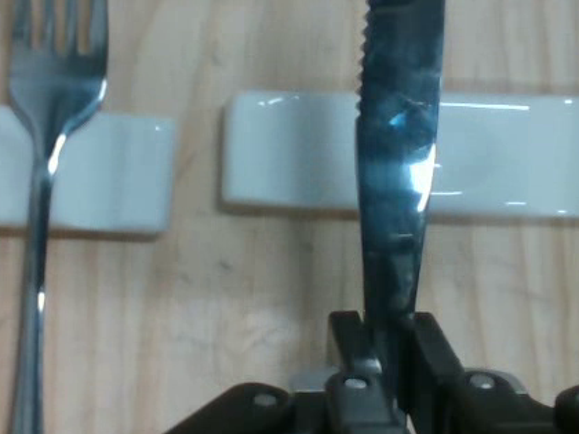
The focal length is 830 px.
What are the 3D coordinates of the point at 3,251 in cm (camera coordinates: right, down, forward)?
(-8.4, 1.0, 24.3)

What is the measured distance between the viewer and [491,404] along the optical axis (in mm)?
130

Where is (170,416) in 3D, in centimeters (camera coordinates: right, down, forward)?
(-3.5, 5.9, 24.4)

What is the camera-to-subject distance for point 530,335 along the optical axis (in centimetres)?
24.9

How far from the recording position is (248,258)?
24.6 cm

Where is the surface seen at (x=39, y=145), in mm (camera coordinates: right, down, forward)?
(-72, -21, 238)

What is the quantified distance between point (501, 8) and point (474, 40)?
1.2 centimetres

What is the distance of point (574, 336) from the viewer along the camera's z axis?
9.83 inches

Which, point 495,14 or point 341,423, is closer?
point 341,423

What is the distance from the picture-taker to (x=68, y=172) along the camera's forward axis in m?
0.238

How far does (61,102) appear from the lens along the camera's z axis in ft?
0.785

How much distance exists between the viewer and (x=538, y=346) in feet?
0.818

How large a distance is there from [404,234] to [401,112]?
26 millimetres

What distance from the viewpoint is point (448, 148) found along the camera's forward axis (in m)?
0.244

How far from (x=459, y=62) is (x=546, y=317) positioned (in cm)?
7.9

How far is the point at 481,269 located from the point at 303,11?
9.3cm

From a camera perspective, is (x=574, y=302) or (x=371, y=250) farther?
(x=574, y=302)

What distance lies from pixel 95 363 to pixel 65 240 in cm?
3.7

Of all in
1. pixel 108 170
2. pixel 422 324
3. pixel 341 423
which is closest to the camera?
pixel 341 423

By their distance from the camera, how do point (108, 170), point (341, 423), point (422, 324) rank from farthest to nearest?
point (108, 170)
point (422, 324)
point (341, 423)

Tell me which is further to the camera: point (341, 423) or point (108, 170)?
point (108, 170)

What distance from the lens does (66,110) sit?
0.784 ft
